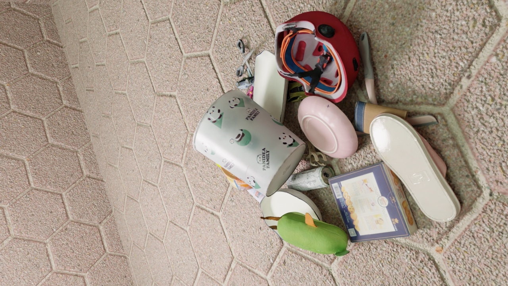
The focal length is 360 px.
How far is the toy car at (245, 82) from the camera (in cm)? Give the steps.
Edges: (236, 86), (254, 77)
Physical size ≈ 6.5 cm
Size in pixels = √((254 − 236)² + (86 − 77)²) = 20 px
Distance from the camera = focal length × physical size / size in pixels = 360 × 6.5 / 20 = 117.0 cm
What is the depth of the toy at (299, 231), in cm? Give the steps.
Edges: (260, 217), (344, 255)
Physical size ≈ 25.4 cm
Size in pixels = √((344 − 260)² + (255 − 217)²) = 92 px
Distance from the camera = focal length × physical size / size in pixels = 360 × 25.4 / 92 = 99.4 cm
